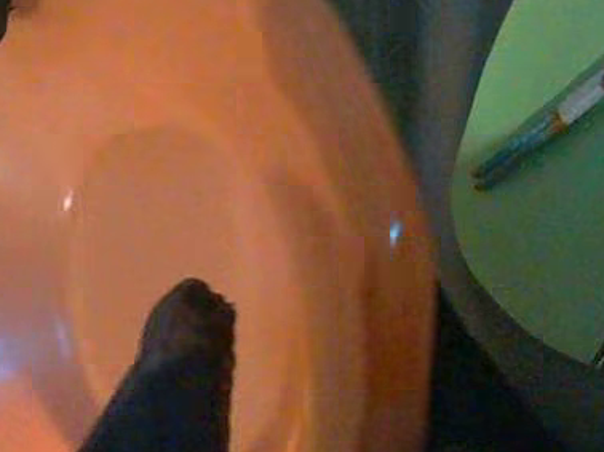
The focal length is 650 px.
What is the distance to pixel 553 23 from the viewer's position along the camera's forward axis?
0.36 m

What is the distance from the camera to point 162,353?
0.240 ft

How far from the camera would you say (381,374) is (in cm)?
6.3

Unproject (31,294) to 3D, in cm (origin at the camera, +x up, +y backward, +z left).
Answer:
(-2.3, -20.2, 8.9)

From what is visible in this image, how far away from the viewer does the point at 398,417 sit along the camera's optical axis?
0.200 feet

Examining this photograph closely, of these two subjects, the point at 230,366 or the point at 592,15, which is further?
the point at 592,15

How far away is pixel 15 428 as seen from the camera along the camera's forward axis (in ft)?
0.66

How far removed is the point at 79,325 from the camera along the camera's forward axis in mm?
197

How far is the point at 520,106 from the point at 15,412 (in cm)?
31.2

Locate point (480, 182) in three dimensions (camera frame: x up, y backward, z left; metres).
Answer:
(0.026, -0.413, -0.110)

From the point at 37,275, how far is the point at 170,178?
75mm

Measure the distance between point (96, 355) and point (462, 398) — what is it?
0.513ft

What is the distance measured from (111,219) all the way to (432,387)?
0.444 feet

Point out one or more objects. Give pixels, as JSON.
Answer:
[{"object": "green plate", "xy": [572, 198]}]

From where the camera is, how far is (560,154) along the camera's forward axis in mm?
351

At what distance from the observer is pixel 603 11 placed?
325 mm
